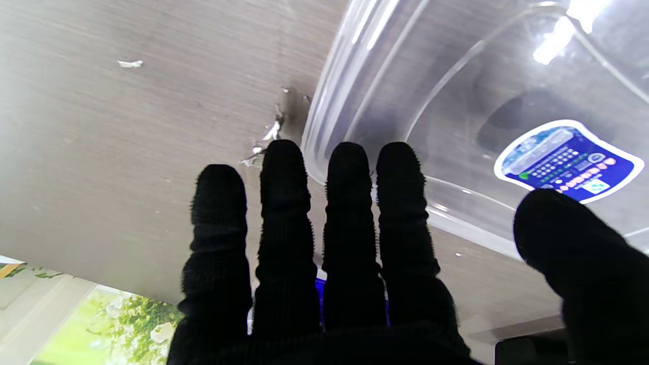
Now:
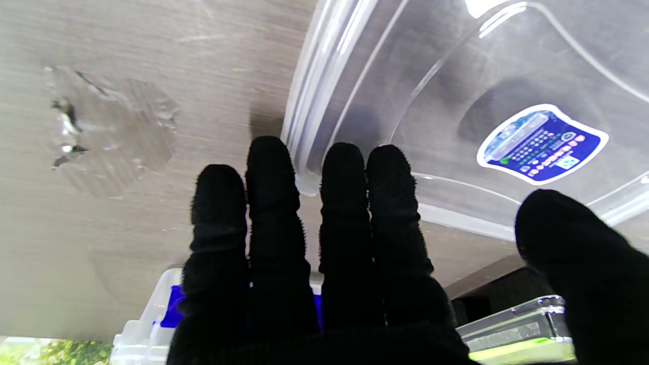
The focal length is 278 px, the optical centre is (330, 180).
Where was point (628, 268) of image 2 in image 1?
on the gripper
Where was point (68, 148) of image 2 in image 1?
[260, 150]
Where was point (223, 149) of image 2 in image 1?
hidden
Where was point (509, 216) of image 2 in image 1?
hidden
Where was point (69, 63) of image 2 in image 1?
[306, 90]
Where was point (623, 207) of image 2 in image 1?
out of view
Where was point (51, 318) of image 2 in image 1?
[146, 276]
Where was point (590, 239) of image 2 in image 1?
on the gripper
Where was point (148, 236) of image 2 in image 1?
hidden
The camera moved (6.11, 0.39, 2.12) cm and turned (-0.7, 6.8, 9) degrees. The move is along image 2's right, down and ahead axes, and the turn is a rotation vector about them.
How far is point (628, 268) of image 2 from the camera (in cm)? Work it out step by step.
Same point in image 1: it moves with the camera, so can't triangulate
Depth ≈ 6.2 cm
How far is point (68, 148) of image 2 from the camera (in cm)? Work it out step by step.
Same point in image 1: (260, 150)
Lens distortion: small
With the camera's turn undone = (260, 150) rotated by (0.7, -6.8, -9) degrees = (219, 160)
Shift in x = 219 - 68 = 151 px
Pixels from centre = 219 - 330 = -111 px
Depth = (focal length * move right - pixels from centre * move ahead) / shift = (278 * 6.11 - (-111) * 2.12) / 151 = (1698.58 - (-235.32)) / 151 = 1933.9 / 151 = 12.8 cm
